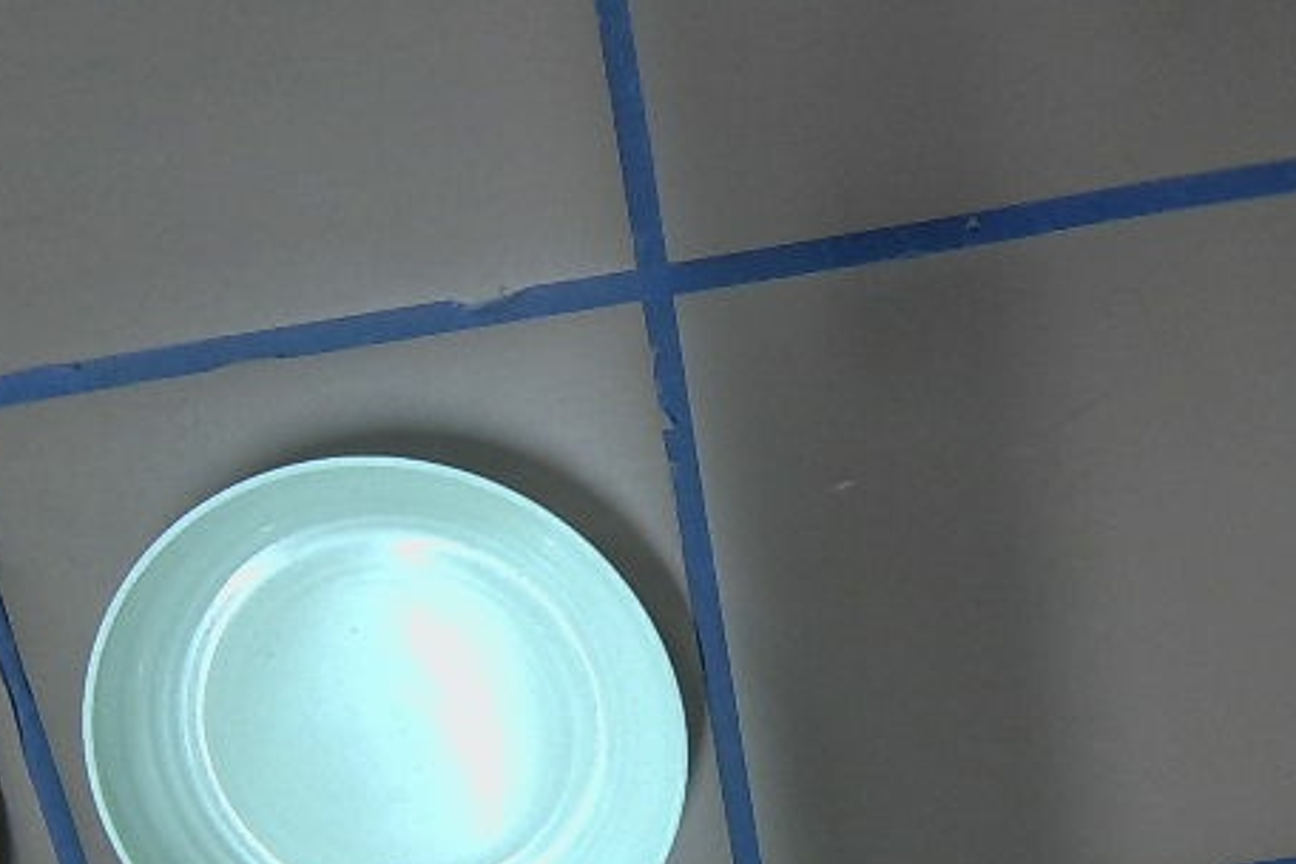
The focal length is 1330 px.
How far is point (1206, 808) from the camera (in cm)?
46.7
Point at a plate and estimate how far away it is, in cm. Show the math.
Location: (379, 689)
Endpoints: (86, 680), (682, 787)
Apparent size = √((682 - 86)² + (787 - 680)²) = 606 px
Actual size ≈ 19.6 cm
Depth = focal length × actual size / apparent size = 1330 × 19.6 / 606 = 43.0 cm
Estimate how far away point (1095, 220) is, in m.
0.411
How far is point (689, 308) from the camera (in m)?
0.419
